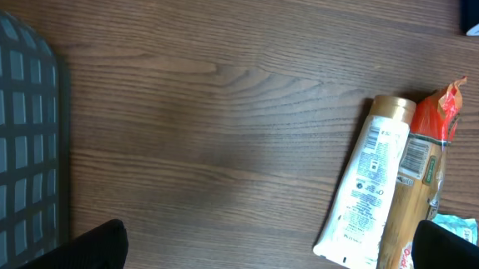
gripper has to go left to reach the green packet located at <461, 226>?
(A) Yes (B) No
(B) No

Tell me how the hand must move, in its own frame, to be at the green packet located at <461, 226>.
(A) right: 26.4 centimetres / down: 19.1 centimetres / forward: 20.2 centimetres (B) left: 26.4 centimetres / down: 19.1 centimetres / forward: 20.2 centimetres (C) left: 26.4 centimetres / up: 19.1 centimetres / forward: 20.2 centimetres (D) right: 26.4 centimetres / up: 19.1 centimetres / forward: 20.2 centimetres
(A) right: 26.4 centimetres / down: 19.1 centimetres / forward: 20.2 centimetres

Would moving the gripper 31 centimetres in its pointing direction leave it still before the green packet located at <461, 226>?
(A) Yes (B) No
(B) No

